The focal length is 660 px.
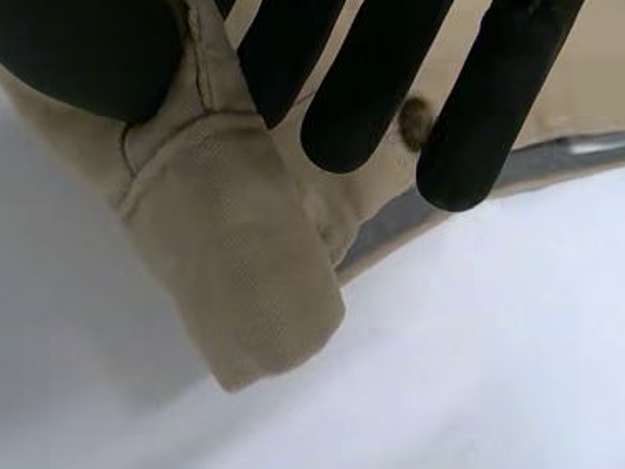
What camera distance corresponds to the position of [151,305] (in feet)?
0.614

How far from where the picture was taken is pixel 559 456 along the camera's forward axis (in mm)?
260

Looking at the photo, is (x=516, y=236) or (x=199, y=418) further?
(x=516, y=236)

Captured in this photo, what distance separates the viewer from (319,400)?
0.209m

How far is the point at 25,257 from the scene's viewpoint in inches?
6.75

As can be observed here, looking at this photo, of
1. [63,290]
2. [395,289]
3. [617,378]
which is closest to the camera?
[63,290]

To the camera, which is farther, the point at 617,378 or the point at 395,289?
the point at 617,378

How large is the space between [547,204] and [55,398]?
217 mm

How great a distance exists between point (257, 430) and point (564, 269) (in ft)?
0.524

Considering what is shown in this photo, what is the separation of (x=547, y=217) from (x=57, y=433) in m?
0.216

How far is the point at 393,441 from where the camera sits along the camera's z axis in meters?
0.221

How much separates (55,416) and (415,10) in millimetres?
132

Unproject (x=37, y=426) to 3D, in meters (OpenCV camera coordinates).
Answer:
(-0.070, 0.049, 0.164)

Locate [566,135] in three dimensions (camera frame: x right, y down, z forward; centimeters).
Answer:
(11.5, -4.6, 30.5)

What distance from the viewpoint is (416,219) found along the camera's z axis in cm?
24.6

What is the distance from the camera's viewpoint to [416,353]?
0.234 meters

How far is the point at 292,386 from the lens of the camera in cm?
20.5

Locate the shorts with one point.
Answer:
(229, 247)
